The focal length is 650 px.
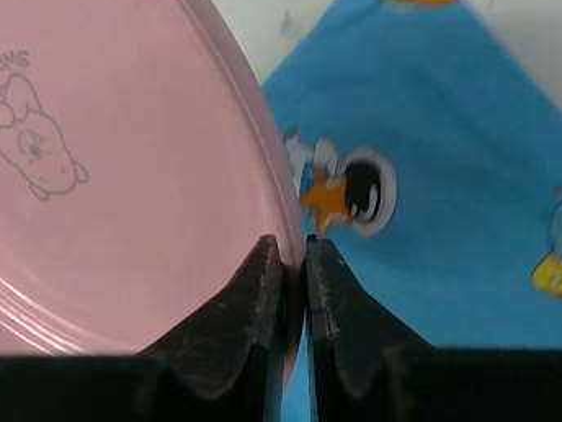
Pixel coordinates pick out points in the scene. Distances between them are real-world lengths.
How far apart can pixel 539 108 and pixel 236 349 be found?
22.1 centimetres

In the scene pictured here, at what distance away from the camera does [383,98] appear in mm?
306

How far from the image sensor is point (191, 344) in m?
0.09

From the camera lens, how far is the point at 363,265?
1.036 ft

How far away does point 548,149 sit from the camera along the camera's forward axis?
0.26m

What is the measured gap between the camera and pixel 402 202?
0.989 ft

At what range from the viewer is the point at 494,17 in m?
0.27

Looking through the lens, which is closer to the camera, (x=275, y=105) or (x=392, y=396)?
(x=392, y=396)

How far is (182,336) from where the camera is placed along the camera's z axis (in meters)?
0.09

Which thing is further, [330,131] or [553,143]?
[330,131]

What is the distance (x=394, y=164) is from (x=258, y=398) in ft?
0.80

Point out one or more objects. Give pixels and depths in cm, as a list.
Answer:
- pink plate [23, 95]: 17.6 cm
- blue mat [513, 242]: 27.1 cm

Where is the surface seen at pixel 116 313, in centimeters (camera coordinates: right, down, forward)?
(-5.1, 3.2, 20.5)

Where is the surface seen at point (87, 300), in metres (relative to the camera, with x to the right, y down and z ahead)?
(-0.062, 0.028, 0.209)

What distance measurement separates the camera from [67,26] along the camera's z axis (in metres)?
0.15

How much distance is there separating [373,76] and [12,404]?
0.29m

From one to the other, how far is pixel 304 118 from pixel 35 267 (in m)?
0.17

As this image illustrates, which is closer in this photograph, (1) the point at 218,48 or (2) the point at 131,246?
(1) the point at 218,48
